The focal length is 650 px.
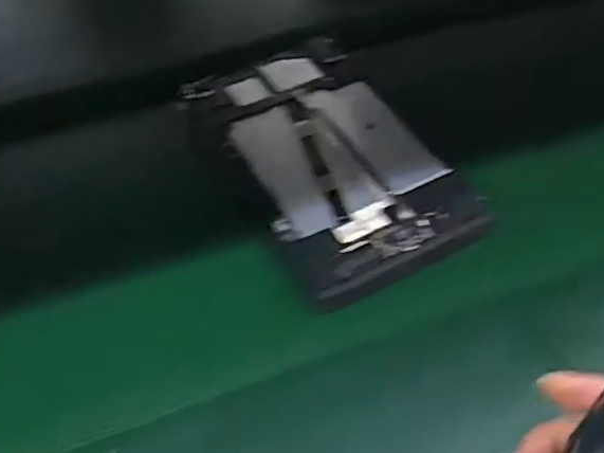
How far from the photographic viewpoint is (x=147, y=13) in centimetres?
90.1

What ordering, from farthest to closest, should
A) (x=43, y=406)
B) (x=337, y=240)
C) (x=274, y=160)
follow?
(x=274, y=160), (x=337, y=240), (x=43, y=406)

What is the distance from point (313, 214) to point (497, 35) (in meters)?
0.426

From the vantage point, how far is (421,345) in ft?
1.369

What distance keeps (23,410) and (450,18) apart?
0.620 metres

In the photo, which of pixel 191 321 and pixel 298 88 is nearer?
pixel 191 321

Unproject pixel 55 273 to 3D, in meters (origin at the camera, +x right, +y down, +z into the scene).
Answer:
(-0.243, 0.046, 0.639)

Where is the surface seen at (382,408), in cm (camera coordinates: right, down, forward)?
(5.0, 11.4, 41.1)

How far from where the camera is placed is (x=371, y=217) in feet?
1.563

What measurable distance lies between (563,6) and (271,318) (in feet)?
1.762

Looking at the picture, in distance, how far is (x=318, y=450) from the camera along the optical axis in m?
0.410

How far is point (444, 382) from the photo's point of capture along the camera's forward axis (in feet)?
1.327

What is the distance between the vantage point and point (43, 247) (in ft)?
2.102

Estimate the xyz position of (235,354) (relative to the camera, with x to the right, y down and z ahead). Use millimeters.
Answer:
(-43, 82, 419)

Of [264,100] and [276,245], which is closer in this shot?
[276,245]

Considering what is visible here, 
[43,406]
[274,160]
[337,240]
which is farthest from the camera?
[274,160]

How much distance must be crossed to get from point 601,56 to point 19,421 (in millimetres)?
680

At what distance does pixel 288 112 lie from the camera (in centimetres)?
54.5

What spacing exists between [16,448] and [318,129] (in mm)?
316

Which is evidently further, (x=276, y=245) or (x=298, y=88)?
(x=298, y=88)

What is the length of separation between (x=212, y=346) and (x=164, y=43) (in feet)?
1.993

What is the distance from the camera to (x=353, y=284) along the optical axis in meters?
0.449

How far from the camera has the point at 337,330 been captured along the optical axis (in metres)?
0.429
